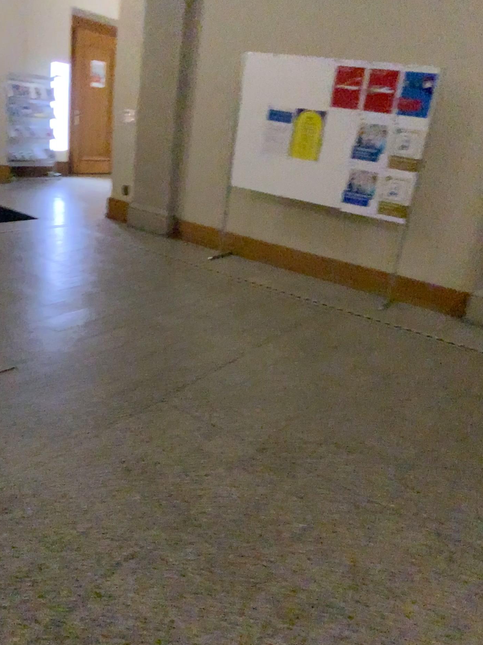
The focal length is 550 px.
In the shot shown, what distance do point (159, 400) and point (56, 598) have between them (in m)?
1.27

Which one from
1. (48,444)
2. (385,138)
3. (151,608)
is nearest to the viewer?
(151,608)

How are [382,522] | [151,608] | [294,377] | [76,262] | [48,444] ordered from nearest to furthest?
[151,608] → [382,522] → [48,444] → [294,377] → [76,262]

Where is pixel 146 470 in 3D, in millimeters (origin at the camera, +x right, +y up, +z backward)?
(-391, -611, -2271)

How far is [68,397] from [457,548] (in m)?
1.86

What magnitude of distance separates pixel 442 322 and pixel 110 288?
2.79 m

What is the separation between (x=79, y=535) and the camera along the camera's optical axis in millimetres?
1880

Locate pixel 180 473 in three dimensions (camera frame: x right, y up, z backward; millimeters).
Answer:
(-253, -625, -2283)

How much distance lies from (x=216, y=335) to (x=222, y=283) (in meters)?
1.29

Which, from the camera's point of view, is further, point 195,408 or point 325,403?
point 325,403

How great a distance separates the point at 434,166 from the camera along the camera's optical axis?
185 inches

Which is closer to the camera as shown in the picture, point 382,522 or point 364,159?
point 382,522

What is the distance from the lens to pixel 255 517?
2.08 meters

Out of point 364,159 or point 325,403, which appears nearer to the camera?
point 325,403

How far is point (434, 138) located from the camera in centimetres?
463

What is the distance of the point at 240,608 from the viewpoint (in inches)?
66.6

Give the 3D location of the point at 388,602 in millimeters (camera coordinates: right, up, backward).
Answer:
(474, -907, -1785)

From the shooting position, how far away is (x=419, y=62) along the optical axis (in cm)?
454

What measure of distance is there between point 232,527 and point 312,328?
2351 millimetres

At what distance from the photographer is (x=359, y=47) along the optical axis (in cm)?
476

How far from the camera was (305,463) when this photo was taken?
248 cm

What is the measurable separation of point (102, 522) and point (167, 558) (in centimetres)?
28

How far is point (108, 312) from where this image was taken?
154 inches
